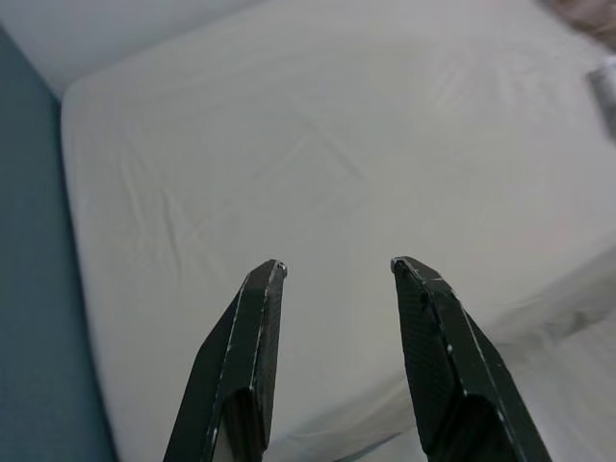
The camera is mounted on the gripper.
Q: Checking: how far is the spot at (215, 355) from my camera right now?
A: Approximately 7.4 centimetres.
Q: Now find how far the spot at (173, 316) is from the spot at (27, 28).
A: Approximately 71.4 centimetres.
Q: If I'm looking through this camera, how far away is the spot at (72, 65)?
A: Approximately 86.3 centimetres.
